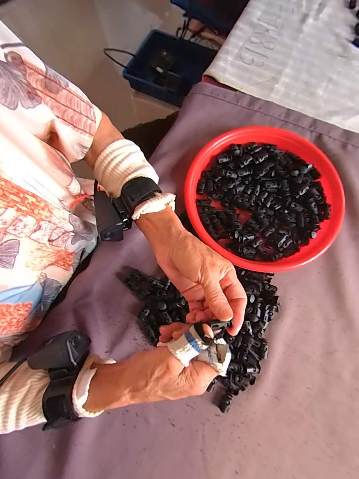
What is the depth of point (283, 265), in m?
0.363
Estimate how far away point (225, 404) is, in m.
0.316
